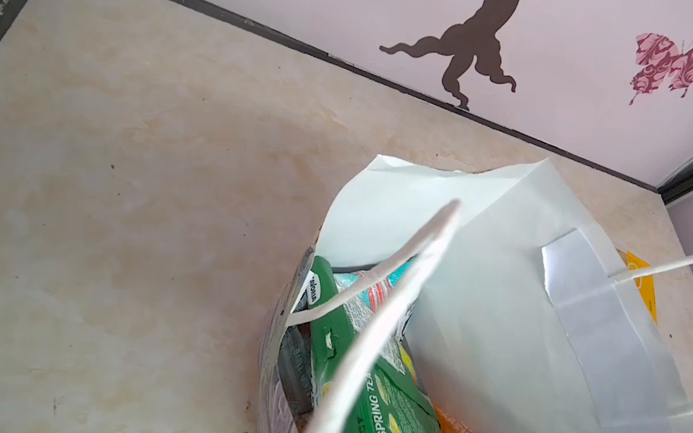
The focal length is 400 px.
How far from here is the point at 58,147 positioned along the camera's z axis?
40.0 centimetres

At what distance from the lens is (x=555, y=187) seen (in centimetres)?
21.7

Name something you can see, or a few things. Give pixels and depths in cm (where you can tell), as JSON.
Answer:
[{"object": "green packet", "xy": [389, 409], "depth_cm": 21.2}, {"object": "cord handle", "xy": [352, 380]}]

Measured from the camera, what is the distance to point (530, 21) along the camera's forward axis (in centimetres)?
59.7

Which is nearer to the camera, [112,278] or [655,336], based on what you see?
[655,336]

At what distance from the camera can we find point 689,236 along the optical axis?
78.9 cm

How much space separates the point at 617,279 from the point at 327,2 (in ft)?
1.70

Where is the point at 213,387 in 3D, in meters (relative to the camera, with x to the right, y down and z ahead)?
(-0.114, 0.140, 0.347)

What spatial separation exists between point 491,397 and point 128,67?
1.597 feet

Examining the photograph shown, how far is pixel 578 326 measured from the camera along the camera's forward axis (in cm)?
22.4

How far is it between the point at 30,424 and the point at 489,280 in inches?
13.56

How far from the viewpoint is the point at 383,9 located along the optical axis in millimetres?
588

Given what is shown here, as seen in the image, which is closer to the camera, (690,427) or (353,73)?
(690,427)

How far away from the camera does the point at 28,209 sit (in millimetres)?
365

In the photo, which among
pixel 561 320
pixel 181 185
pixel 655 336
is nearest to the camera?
pixel 655 336

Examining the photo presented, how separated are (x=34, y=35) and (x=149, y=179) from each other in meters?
0.19

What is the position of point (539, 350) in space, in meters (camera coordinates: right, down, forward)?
(0.127, 0.082, 0.246)

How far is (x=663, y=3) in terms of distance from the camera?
56.6 centimetres
